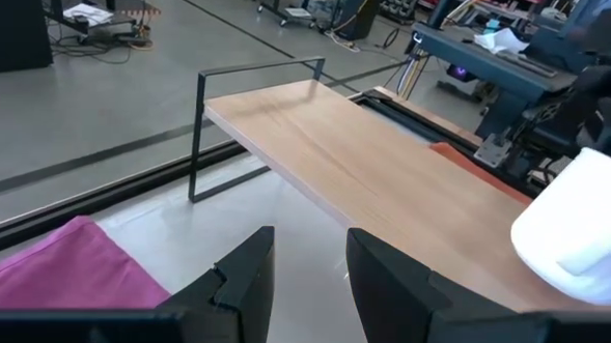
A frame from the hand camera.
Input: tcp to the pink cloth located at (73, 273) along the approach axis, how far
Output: Still 0.178 m.
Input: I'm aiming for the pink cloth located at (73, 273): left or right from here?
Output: The pink cloth located at (73, 273)? left.
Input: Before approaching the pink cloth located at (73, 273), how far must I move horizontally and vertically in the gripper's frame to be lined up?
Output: It's 0.215 m left and 0.139 m down.
